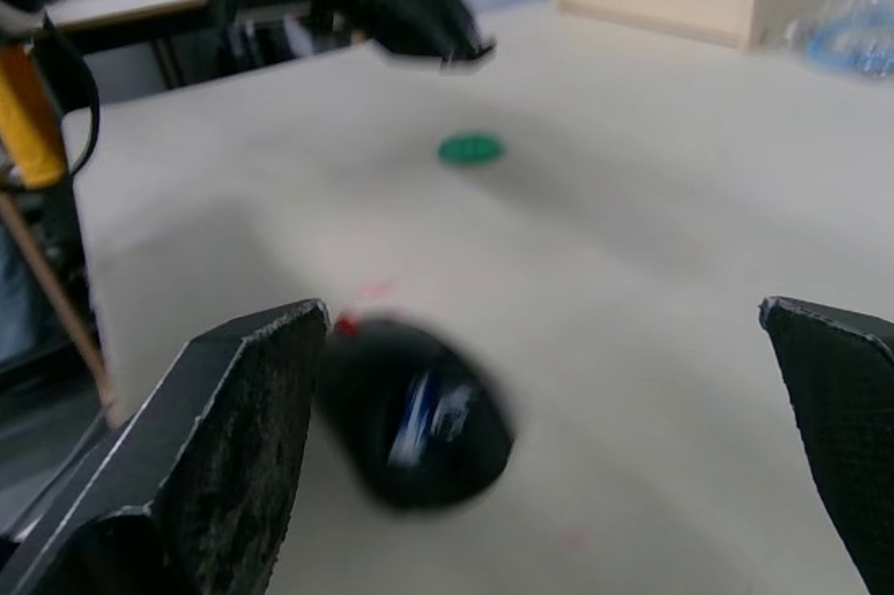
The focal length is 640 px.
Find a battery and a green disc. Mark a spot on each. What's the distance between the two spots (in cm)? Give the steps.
Battery: at (429, 418), depth ~ 23.1 cm
Green disc: at (470, 148), depth ~ 46.4 cm
Gap across the image ~ 14.5 cm
Depth gap = 46.4 - 23.1 = 23.3 cm
Distance = sqrt(gap across the image**2 + depth gap**2) = sqrt(14.5**2 + 23.3**2) = 27.4 cm
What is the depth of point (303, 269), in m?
0.359
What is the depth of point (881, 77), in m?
0.501
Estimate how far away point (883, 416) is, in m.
0.072
